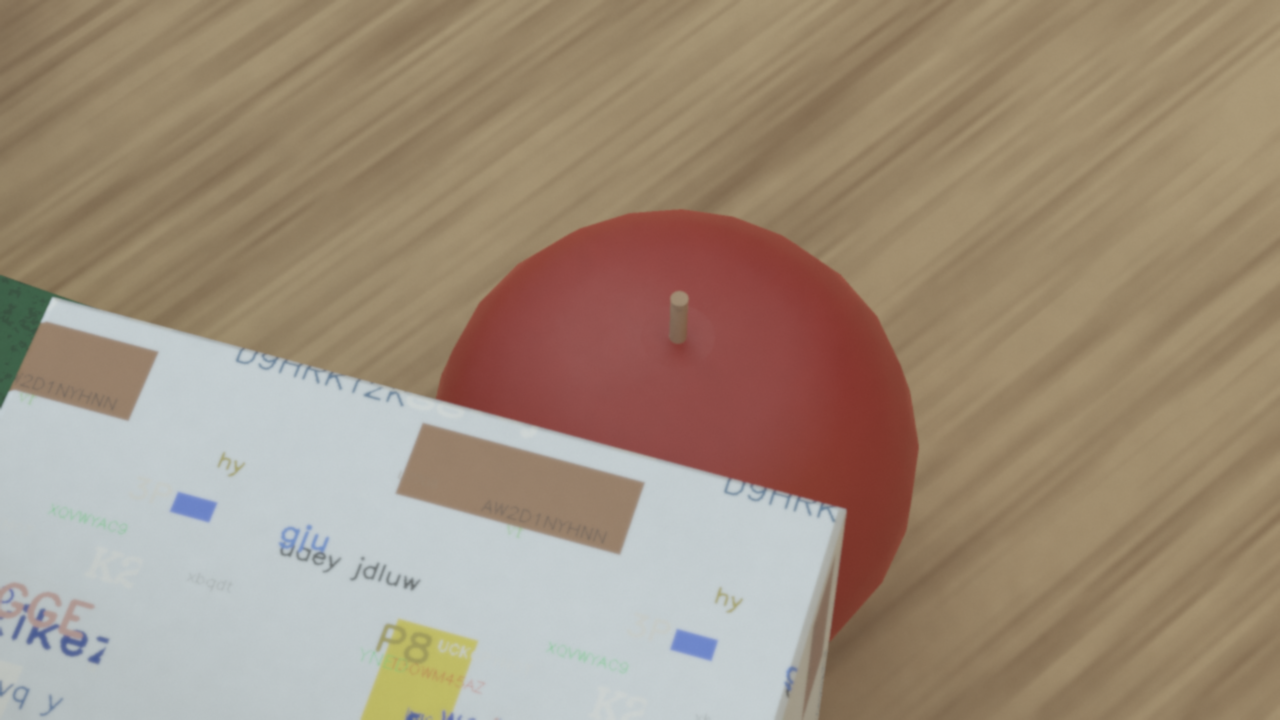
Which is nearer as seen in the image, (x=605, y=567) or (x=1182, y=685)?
(x=605, y=567)

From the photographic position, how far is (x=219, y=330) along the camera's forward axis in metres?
0.56

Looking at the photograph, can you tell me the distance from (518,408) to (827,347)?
1.80 inches

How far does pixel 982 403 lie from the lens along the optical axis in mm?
555

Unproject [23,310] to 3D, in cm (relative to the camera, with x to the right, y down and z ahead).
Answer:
(-9.7, -0.8, 53.0)

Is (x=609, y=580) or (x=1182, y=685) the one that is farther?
(x=1182, y=685)

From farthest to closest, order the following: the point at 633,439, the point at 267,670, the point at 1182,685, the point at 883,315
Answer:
the point at 883,315 > the point at 1182,685 > the point at 633,439 > the point at 267,670

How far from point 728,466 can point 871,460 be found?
0.079 ft

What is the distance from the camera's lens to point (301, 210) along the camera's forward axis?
0.57 meters

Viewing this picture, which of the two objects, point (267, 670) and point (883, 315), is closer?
point (267, 670)

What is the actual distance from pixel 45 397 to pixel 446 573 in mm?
52

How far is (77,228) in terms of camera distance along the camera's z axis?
571 millimetres

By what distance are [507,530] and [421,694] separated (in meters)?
0.02

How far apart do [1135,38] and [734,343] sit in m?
0.14

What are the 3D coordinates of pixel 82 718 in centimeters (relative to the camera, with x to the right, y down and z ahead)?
(-6.0, 3.9, 36.4)

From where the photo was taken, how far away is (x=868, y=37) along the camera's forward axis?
59.3cm

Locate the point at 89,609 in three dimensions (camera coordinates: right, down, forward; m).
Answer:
(-0.061, 0.027, 0.370)

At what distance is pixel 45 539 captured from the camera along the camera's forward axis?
14.75 inches

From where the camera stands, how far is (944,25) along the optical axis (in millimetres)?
595

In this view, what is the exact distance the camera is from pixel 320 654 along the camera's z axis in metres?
0.37

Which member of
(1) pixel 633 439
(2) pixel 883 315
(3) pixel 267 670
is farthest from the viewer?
(2) pixel 883 315

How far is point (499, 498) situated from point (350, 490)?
1.7cm

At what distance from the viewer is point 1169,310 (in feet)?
1.85
